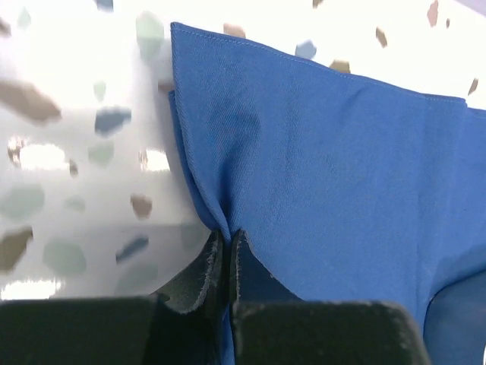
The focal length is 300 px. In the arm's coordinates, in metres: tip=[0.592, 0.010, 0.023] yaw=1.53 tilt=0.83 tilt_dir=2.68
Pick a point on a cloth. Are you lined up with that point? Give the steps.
Cloth: pixel (319, 167)
Spot straight below the gripper: (228, 232)
Gap right in the image ≈ 0.056 m
Gap up in the image ≈ 0.032 m
Image right, in the arm's axes = (cos(yaw), sin(yaw)) = (cos(1.53), sin(1.53)) = (0.041, 0.999)
Image up, in the arm's axes = (-sin(yaw), cos(yaw)) = (-0.999, 0.041)
Move = gap right × image right + gap up × image up = 0.056 × (0.041, 0.999) + 0.032 × (-0.999, 0.041) = (-0.030, 0.057) m
New position = tip + move = (0.592, 0.010) + (-0.030, 0.057) = (0.562, 0.067) m
Distance to move = √((-0.030)² + 0.057²) = 0.064 m
Lined up (within 0.02 m)? 0.064 ≥ 0.02, so no
